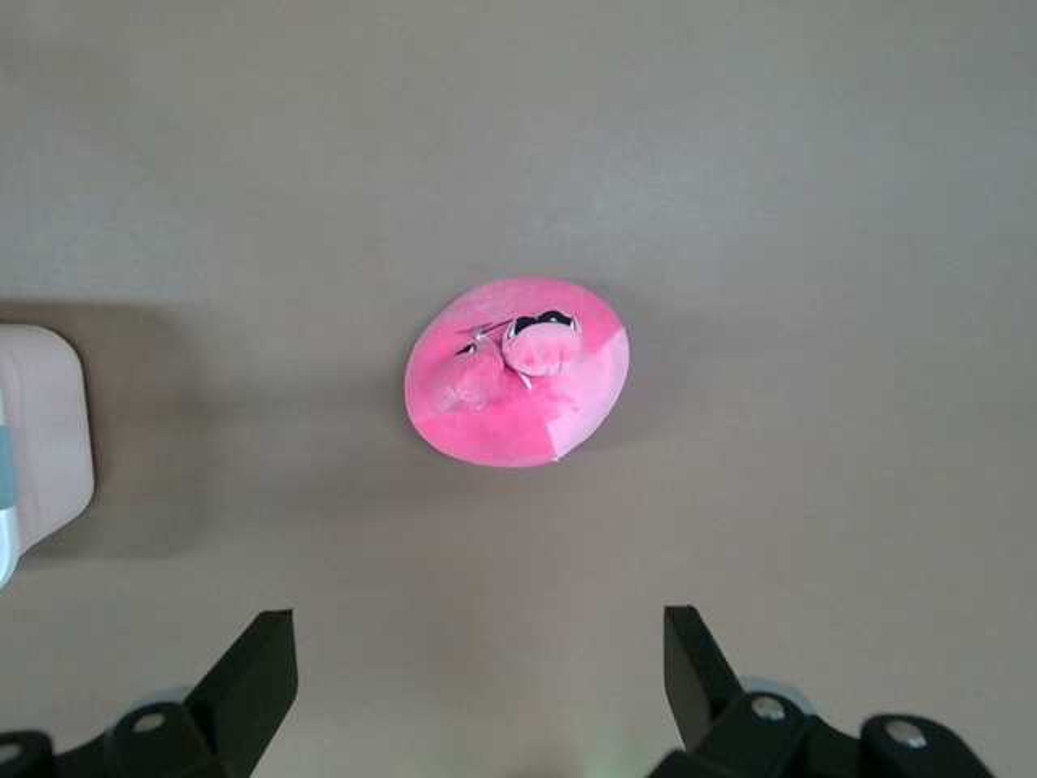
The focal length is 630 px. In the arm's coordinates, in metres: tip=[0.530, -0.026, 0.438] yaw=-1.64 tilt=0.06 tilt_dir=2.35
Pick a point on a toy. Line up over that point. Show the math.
Toy: at (520, 394)
Spot straight below the gripper: (520, 408)
Gap right in the image ≈ 0.000 m
Gap up in the image ≈ 0.010 m
Image right, in the arm's axes = (cos(yaw), sin(yaw)) = (cos(-1.64), sin(-1.64)) = (-0.069, -0.998)
Image up, in the arm's axes = (-sin(yaw), cos(yaw)) = (0.998, -0.069)
Move = gap right × image right + gap up × image up = 0.000 × (-0.069, -0.998) + 0.010 × (0.998, -0.069) = (0.010, -0.001) m
Target = tip + move = (0.530, -0.026) + (0.010, -0.001) = (0.540, -0.027) m
Distance to move = √(0.010² + (-0.001)²) = 0.010 m
Lined up before moving (within 0.02 m)? 0.010 < 0.02, so yes
